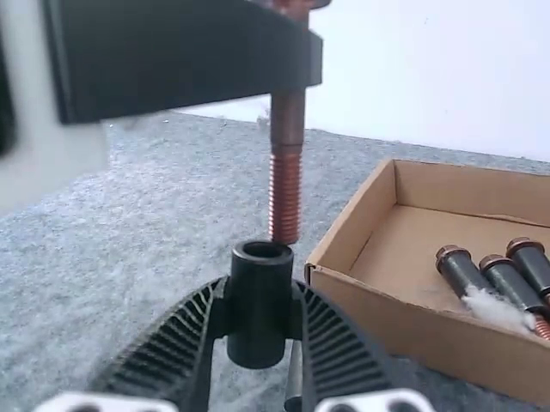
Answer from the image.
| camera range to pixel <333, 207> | 33 centimeters |
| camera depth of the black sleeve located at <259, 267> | 11 centimeters |
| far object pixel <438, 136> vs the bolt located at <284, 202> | pixel <438, 136> |
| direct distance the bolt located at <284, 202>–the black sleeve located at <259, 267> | 2 centimeters |
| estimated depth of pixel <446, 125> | 41 centimeters |
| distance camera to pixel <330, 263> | 21 centimeters |
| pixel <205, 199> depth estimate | 36 centimeters |
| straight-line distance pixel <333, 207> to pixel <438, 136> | 17 centimeters |
